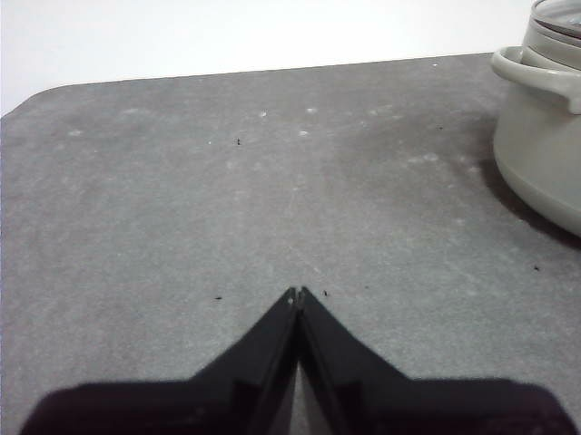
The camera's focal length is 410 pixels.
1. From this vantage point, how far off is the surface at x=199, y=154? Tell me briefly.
The depth is 450 mm.
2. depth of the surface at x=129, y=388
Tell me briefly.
It's roughly 56 mm from the lens.
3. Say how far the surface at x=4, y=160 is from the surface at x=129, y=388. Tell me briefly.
approx 512 mm
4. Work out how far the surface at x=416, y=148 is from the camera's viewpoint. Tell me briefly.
Approximately 438 mm.
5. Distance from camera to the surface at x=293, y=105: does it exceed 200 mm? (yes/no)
Yes.
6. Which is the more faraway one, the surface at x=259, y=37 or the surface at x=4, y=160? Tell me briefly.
Farther: the surface at x=259, y=37
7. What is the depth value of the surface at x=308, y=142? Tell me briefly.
The camera is 461 mm from the surface at x=308, y=142.
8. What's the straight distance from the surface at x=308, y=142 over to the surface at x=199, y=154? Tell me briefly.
That's roughly 120 mm.
